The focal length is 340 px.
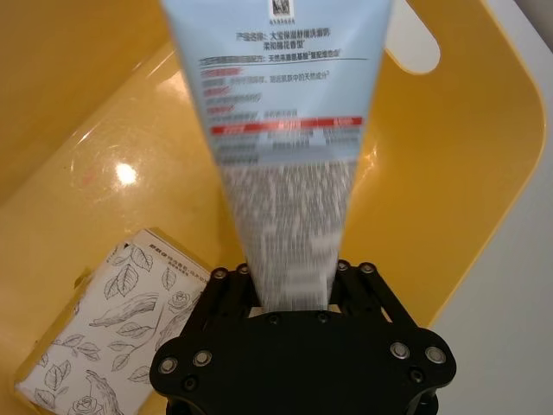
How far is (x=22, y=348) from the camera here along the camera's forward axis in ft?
0.630

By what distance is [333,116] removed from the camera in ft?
0.281

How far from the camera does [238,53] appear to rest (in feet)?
0.252

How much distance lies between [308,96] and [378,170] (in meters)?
0.173

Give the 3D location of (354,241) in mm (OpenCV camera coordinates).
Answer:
(52, 24, 231)

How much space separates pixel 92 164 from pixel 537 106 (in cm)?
23.5

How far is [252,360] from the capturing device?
0.104 meters

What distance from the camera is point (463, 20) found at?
14.9cm

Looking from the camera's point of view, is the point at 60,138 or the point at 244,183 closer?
the point at 244,183

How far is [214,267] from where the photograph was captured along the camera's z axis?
21.8cm

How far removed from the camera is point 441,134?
203 millimetres

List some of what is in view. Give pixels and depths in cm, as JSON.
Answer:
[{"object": "floral-printed pack", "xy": [122, 324], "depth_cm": 17.2}]

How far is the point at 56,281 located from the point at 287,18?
0.200 m

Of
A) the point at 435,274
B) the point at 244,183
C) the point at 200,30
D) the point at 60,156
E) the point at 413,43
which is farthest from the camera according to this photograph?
the point at 413,43

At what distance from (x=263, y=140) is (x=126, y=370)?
15.2 centimetres

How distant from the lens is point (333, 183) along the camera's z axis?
9.7 centimetres

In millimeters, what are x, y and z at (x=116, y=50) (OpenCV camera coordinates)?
(-85, -82, 176)

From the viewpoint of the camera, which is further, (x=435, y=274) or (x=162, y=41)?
(x=162, y=41)
